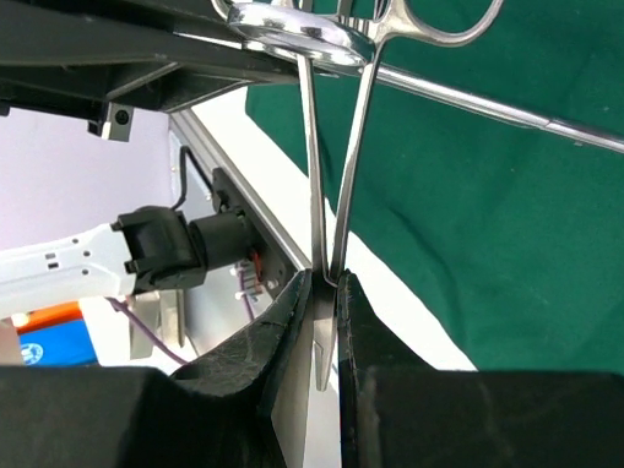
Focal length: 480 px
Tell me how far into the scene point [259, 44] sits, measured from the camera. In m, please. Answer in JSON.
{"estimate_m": 0.132}
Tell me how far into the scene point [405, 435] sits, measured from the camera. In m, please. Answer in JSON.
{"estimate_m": 0.031}
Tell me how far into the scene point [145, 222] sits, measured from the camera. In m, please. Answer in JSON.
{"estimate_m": 0.511}
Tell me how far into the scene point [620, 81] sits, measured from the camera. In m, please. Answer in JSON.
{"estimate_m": 0.186}
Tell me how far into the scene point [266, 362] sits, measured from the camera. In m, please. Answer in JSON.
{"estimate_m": 0.080}
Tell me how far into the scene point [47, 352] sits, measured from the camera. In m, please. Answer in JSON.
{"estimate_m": 2.642}
